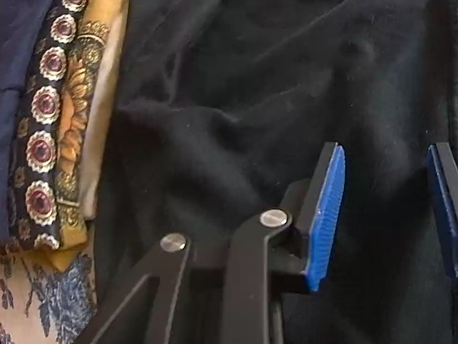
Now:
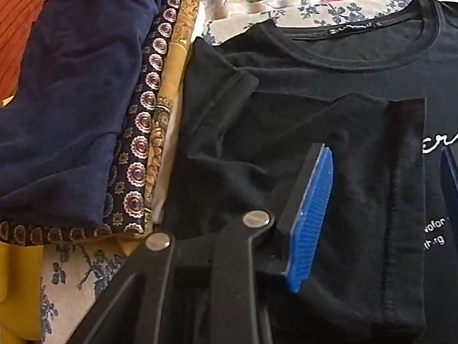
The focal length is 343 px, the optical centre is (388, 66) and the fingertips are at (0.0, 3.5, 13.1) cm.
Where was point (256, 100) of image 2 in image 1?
[228, 8]
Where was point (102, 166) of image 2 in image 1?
out of view
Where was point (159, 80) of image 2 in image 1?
out of view
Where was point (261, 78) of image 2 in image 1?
out of view
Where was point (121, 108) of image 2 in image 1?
[23, 48]
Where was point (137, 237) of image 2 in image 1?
[58, 251]
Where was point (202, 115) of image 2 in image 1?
[146, 37]
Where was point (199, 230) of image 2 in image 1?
[136, 225]
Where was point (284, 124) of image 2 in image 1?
[270, 36]
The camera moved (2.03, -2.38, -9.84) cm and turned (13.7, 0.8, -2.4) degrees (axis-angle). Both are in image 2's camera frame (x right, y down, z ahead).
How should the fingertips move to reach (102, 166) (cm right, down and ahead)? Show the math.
Same point in image 1: out of view, so can't triangulate
Depth: about 14.6 cm
Right of the camera: about -17.3 cm
Down from the camera: about 6.0 cm
Offset = (right, down, depth) - fingertips = (-17.3, 6.0, 14.6) - (0.0, 3.5, 13.1) = (-17.3, 2.5, 1.5) cm
Between the fingers? no
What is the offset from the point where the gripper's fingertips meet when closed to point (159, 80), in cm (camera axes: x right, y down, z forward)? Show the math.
Same point in image 1: out of view, so can't triangulate
Depth: about 22.4 cm
Right of the camera: about -17.9 cm
Down from the camera: about 1.1 cm
Offset = (right, down, depth) - fingertips = (-17.9, 1.1, 22.4) - (0.0, 3.5, 13.1) = (-17.9, -2.4, 9.3) cm
Between the fingers? no
